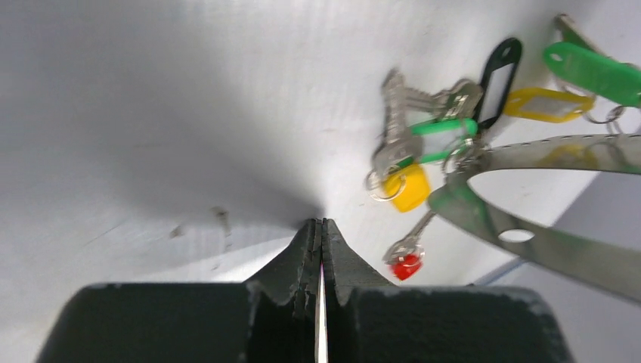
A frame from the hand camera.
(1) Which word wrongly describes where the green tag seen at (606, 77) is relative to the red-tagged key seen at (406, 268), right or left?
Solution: Left
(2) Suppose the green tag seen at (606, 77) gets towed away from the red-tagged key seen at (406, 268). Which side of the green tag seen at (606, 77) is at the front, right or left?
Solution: Right
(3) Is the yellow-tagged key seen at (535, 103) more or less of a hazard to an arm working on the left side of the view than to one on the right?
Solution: Less
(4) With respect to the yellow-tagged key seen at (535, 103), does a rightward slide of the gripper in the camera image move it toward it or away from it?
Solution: Toward it
